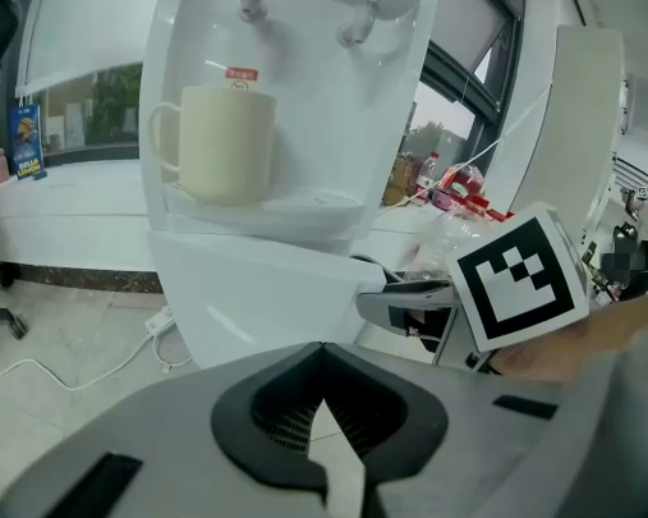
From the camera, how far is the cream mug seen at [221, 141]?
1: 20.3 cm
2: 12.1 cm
2
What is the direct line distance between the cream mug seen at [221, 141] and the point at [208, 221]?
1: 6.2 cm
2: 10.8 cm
2
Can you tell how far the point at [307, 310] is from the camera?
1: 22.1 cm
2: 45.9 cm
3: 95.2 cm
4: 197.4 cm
1
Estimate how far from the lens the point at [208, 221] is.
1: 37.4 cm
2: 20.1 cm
2
